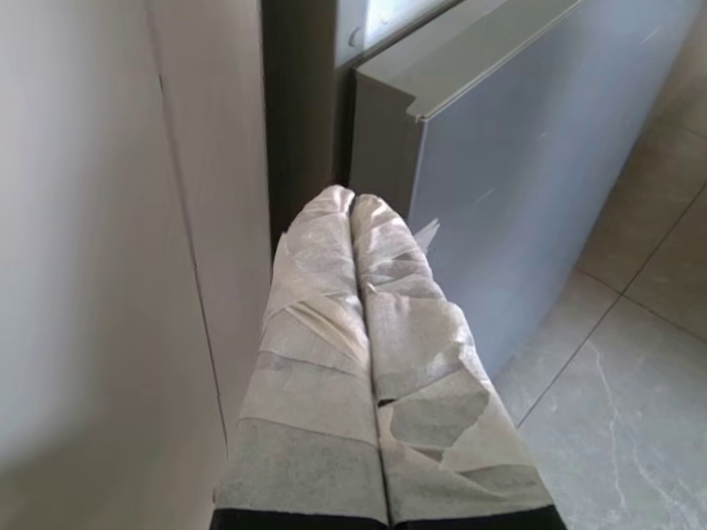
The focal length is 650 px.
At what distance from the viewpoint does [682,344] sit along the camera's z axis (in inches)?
51.56

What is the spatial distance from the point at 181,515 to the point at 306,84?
1.499 feet

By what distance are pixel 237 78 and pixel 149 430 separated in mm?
286

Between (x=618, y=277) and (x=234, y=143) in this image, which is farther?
(x=618, y=277)

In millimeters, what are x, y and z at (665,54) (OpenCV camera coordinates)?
(362, -247, 800)

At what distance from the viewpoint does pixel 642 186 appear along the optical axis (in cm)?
159.5

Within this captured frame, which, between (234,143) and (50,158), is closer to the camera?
(50,158)

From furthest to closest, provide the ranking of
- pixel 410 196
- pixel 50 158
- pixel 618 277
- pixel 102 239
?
pixel 618 277 > pixel 410 196 > pixel 102 239 > pixel 50 158

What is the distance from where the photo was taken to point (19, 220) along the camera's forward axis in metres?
0.290

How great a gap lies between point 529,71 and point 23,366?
37.0 cm

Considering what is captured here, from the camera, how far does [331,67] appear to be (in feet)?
1.290

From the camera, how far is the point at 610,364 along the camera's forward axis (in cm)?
126.3

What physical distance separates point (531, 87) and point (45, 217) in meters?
0.340

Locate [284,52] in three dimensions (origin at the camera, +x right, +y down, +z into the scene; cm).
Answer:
(-4.3, -13.2, 40.3)

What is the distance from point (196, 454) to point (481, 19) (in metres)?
0.432

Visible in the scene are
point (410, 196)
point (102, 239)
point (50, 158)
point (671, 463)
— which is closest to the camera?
point (50, 158)

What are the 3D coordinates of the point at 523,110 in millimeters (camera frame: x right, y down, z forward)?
(123, -113, 492)

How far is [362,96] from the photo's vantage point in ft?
1.319

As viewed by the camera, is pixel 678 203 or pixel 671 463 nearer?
pixel 671 463

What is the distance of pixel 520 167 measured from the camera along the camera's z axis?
1.841ft

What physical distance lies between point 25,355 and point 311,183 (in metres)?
0.219

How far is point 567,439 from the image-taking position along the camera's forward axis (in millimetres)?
1157

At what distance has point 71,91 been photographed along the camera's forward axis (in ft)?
0.900
